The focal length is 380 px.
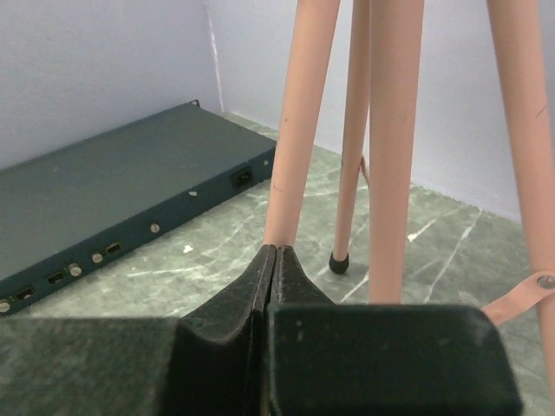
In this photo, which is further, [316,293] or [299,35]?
[299,35]

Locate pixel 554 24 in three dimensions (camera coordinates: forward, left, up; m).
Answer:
(0.307, -0.236, 0.156)

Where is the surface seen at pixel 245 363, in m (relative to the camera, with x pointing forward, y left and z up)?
(0.052, 0.004, -0.021)

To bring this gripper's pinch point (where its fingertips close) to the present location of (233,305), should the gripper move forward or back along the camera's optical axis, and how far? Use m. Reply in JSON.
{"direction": "back", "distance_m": 0.063}

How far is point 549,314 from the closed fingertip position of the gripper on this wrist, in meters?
0.122

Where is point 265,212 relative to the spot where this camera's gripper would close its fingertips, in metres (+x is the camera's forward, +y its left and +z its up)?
(0.326, 0.015, 0.012)

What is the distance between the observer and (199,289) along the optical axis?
0.384 meters

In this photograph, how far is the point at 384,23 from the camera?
11.0cm

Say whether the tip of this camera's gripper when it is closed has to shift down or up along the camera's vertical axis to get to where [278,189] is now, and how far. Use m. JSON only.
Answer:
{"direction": "up", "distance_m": 0.025}

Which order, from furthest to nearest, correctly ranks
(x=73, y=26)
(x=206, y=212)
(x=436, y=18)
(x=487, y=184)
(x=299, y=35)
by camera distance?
(x=73, y=26), (x=206, y=212), (x=487, y=184), (x=436, y=18), (x=299, y=35)

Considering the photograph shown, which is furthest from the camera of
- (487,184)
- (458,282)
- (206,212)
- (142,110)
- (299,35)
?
(142,110)

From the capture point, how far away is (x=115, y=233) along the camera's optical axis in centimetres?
42.6

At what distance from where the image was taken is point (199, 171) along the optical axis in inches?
19.50

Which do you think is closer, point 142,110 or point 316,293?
point 316,293

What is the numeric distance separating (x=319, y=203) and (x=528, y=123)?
0.349 m

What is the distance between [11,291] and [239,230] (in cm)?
23.7

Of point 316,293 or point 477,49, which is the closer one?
point 316,293

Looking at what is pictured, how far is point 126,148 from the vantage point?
1.914 ft

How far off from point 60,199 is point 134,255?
133 millimetres

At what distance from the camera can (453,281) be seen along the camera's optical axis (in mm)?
347

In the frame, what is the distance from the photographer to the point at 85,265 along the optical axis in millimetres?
418

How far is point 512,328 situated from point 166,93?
0.662 metres

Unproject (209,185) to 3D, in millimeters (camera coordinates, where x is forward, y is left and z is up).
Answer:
(478, 85, 29)

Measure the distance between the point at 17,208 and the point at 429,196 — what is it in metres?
0.515

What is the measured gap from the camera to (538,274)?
0.151 m

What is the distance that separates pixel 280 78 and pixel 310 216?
28.0 centimetres

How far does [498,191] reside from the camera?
40.7 centimetres
